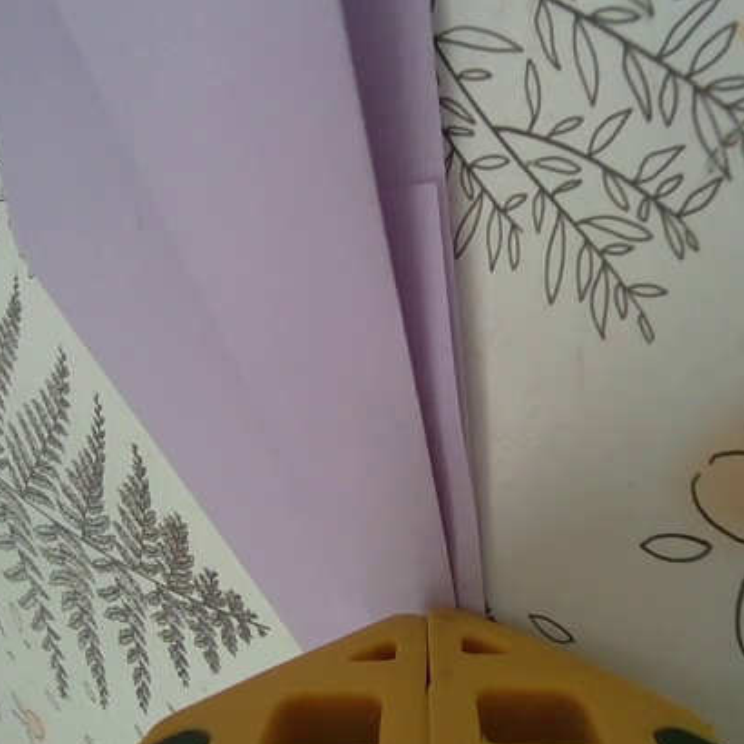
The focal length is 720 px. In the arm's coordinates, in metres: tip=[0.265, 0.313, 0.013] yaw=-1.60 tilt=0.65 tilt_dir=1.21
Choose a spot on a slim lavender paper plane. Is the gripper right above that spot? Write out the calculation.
Slim lavender paper plane: pixel (244, 282)
Spot straight below the gripper: (439, 642)
Offset right in the picture ≈ -0.030 m
Offset up in the picture ≈ 0.046 m
Picture right, in the arm's axes = (cos(yaw), sin(yaw)) = (cos(-1.60), sin(-1.60)) = (-0.029, -1.000)
Picture up, in the arm's axes = (-sin(yaw), cos(yaw)) = (1.000, -0.029)
Move = offset right × picture right + offset up × picture up = -0.030 × (-0.029, -1.000) + 0.046 × (1.000, -0.029) = (0.047, 0.029) m
Goal = tip + move = (0.265, 0.313) + (0.047, 0.029) = (0.312, 0.342) m
Length of the move = √(0.047² + 0.029²) = 0.055 m
Lined up (within 0.02 m)? 0.055 ≥ 0.02, so no
